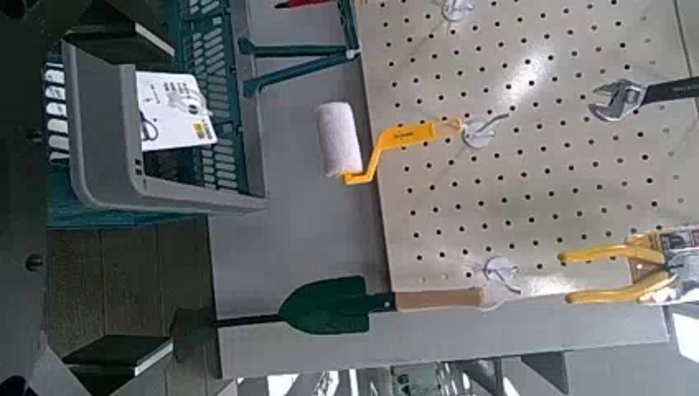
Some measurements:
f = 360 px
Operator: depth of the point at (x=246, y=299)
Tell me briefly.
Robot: Along the camera's viewing axis, the point at (x=246, y=299) is 0.516 m out.
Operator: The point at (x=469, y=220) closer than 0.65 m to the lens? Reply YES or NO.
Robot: YES
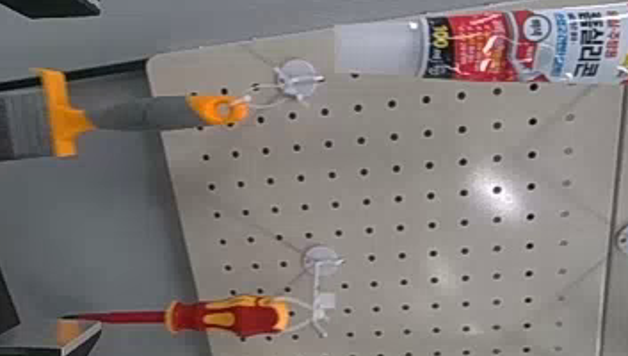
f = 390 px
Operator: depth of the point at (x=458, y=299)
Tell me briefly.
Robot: Along the camera's viewing axis, the point at (x=458, y=299) is 0.386 m out.
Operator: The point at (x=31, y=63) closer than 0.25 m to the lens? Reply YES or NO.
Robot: NO
